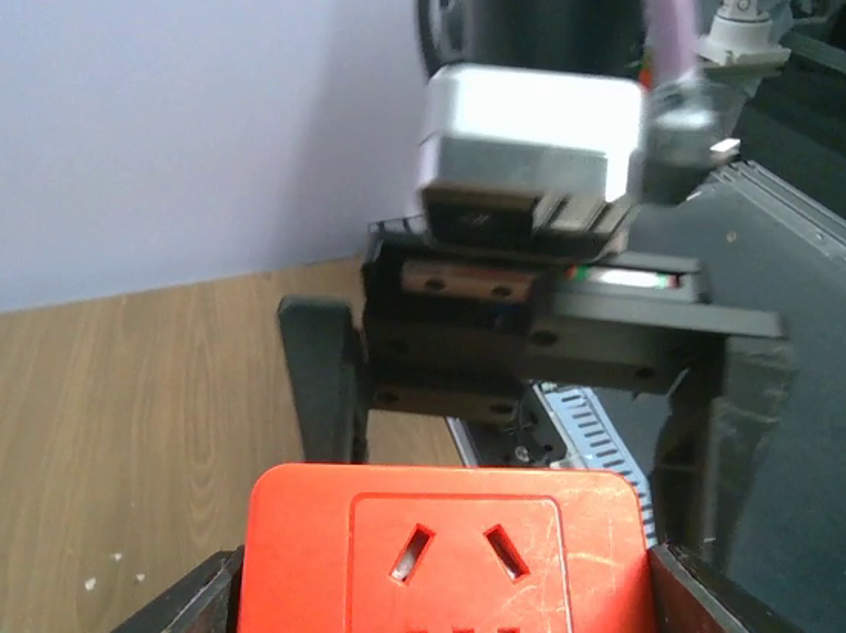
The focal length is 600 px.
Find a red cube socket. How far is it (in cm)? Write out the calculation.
Pixel: (419, 600)
Opposite edges: (242, 599), (650, 599)
Apparent span = 650 − 242 = 408 px
Actual span ≈ 5.7 cm
Depth = focal length × actual span ÷ apparent span = 600 × 5.7 ÷ 408 = 8.4 cm
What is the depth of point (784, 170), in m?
2.701
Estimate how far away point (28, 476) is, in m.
0.461
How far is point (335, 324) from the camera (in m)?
0.159
